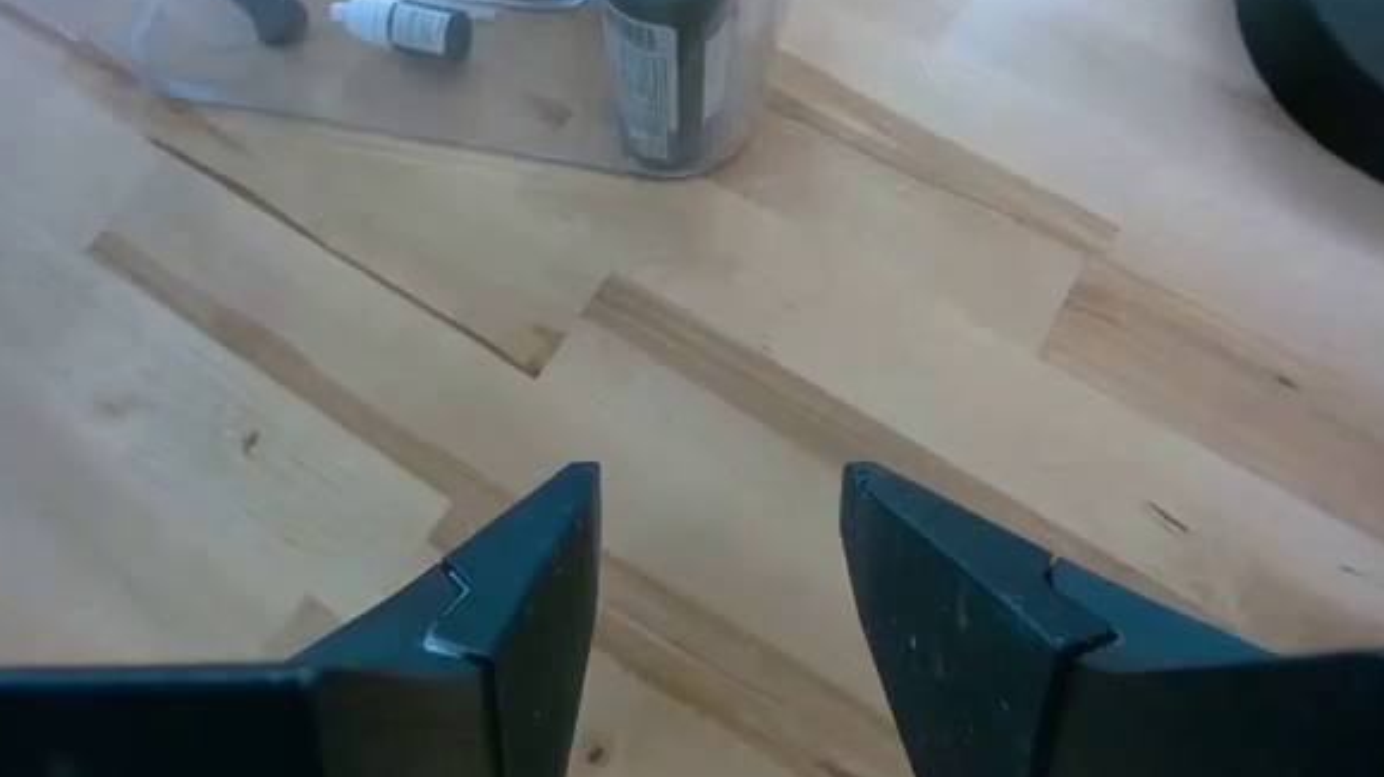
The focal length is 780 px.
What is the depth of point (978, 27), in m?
0.280
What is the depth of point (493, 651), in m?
0.061
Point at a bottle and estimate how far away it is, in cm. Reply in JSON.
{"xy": [670, 1], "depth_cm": 18.8}
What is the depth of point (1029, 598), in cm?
6.7
